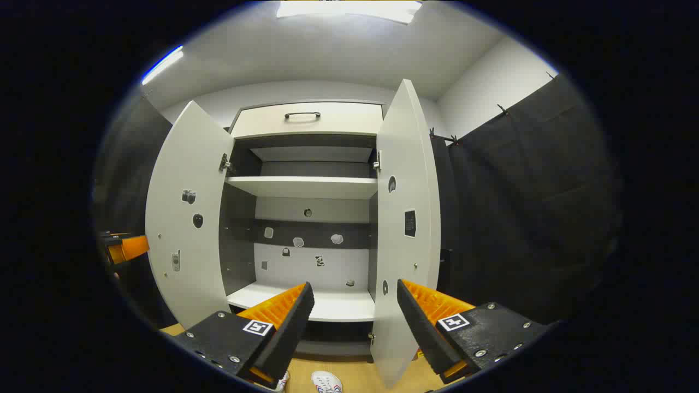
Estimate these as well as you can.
- how far between the surface at (420,88) and the surface at (403,256)
(Unit: centimetres)
- around 274.9 cm
- how far between the surface at (215,138) and the surface at (416,182)
(Unit: centimetres)
- around 58.1 cm
- how far between the surface at (340,132) and the surface at (366,331)
(Unit: centimetres)
- around 86.5 cm
